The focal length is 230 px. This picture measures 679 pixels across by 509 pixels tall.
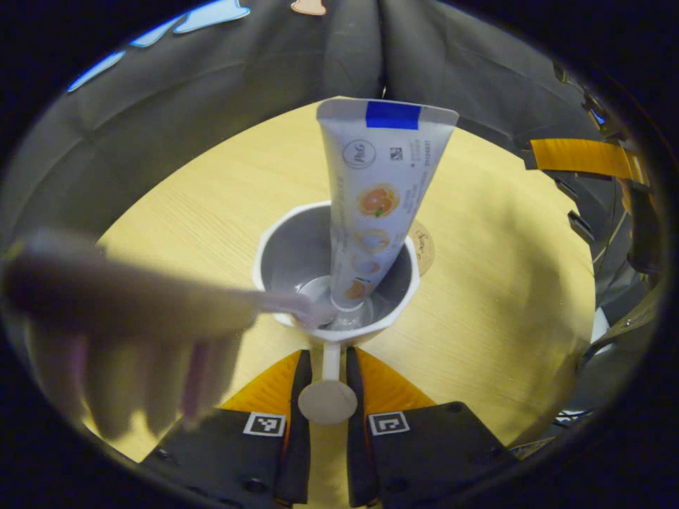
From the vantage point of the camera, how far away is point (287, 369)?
0.11 meters

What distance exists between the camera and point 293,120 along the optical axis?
41.0 centimetres

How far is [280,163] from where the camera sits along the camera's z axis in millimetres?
316

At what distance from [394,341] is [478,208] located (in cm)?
26.7

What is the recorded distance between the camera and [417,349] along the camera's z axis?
0.627 ft

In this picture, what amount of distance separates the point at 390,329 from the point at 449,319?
68 mm

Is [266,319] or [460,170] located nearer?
[266,319]

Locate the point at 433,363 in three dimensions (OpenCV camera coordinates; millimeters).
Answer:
(94, 118, 184)

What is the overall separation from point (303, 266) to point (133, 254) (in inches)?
9.89

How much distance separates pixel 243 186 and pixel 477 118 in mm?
943

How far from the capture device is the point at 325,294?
17.9 centimetres

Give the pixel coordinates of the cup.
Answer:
[293, 244]

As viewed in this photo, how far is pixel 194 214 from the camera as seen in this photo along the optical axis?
252 millimetres

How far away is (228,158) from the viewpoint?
1.056 feet

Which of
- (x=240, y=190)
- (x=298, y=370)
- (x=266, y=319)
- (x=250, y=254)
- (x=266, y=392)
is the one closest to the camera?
(x=266, y=392)

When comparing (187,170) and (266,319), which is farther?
(187,170)

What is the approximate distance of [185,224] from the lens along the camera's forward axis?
24.3 centimetres

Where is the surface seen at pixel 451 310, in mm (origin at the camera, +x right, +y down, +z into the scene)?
(121, 67, 215)
